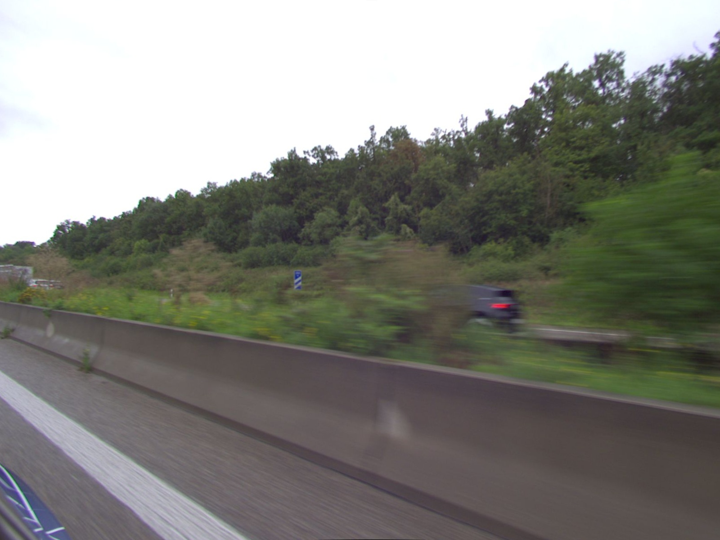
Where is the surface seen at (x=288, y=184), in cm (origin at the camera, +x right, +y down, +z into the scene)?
(-1035, -1219, 6584)

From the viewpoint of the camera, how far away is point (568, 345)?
441 centimetres

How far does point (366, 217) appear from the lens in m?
50.7

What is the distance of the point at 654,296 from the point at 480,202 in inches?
1587

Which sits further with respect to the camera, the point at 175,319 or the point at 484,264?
the point at 484,264

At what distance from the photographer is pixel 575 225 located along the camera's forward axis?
120 ft

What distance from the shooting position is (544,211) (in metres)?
38.5

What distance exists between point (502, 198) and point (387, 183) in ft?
64.9

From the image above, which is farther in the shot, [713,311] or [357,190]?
[357,190]

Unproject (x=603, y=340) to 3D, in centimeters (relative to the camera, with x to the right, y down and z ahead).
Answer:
(199, 56, 361)

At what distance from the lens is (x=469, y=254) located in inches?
1544

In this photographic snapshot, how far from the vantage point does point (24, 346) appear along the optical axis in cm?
1019

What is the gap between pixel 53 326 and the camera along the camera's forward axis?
924 cm

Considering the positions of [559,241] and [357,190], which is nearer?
[559,241]

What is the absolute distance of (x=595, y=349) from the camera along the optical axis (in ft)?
13.6

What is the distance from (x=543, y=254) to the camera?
1261 inches

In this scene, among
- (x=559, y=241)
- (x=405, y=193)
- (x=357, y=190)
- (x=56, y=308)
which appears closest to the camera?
(x=56, y=308)

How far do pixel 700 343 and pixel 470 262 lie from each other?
35805 mm

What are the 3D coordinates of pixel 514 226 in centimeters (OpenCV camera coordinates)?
(1267, -350, 3643)

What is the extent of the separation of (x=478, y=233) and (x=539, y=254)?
11284 mm

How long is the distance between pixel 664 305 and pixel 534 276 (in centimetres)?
2505

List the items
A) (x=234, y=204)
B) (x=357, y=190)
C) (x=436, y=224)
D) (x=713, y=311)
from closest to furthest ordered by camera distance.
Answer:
1. (x=713, y=311)
2. (x=436, y=224)
3. (x=357, y=190)
4. (x=234, y=204)

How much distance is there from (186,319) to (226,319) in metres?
0.83
